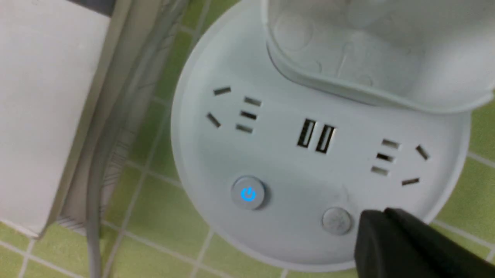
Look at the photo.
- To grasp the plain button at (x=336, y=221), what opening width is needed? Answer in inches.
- ~0.6 in
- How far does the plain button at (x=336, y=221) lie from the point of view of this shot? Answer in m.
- ~0.160 m
